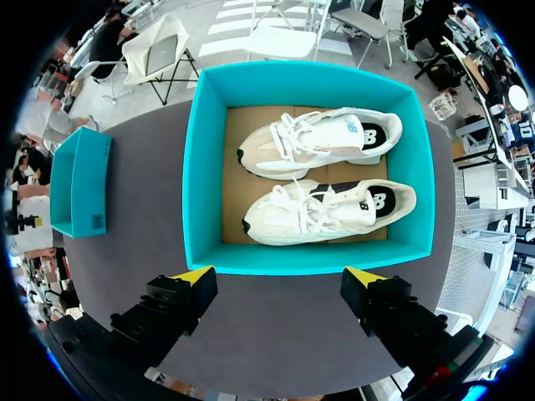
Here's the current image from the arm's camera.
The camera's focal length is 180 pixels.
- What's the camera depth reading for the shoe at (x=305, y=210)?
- 0.247 m
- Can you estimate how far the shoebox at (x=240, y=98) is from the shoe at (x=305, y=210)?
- 0.250 m
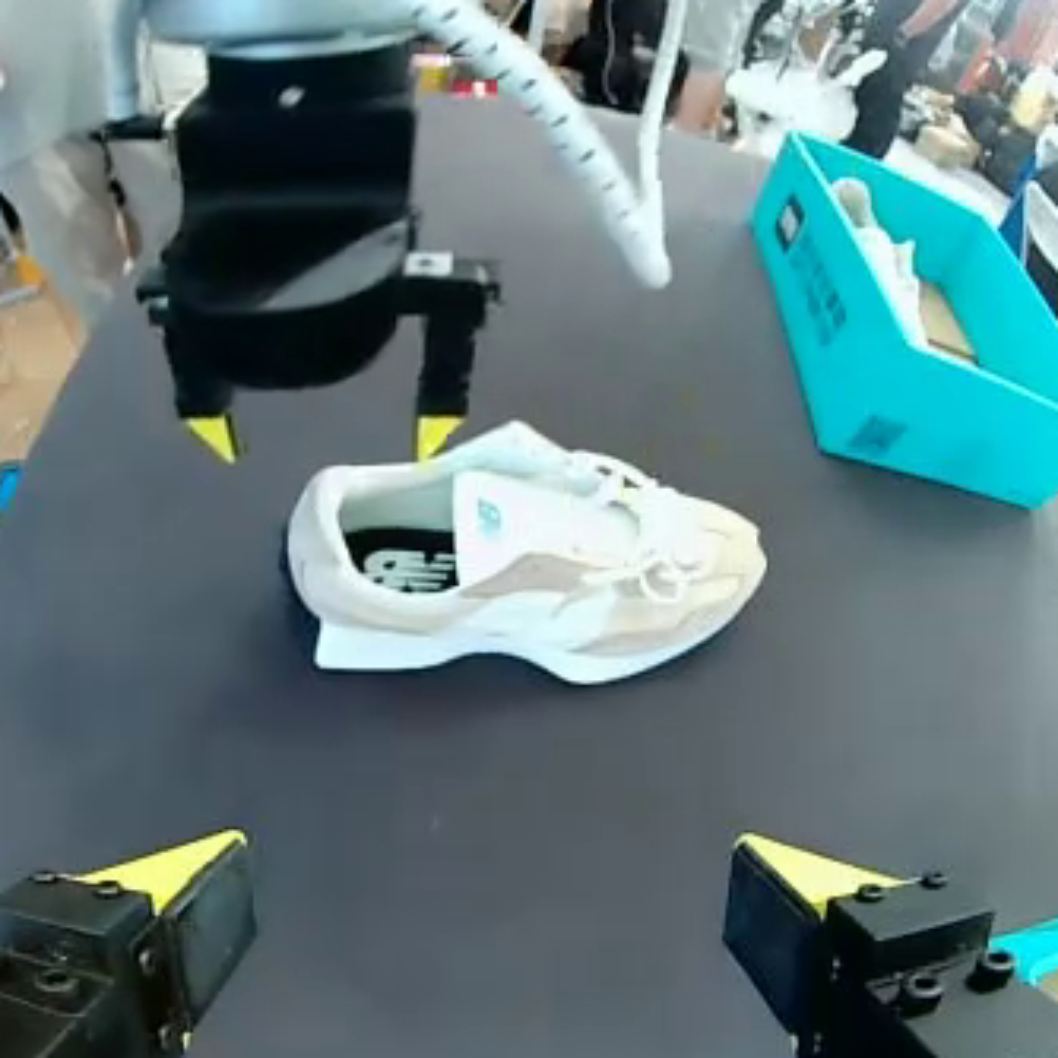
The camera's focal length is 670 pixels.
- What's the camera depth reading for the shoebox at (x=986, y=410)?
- 0.423 m
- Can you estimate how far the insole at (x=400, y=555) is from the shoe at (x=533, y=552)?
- 0.089 m
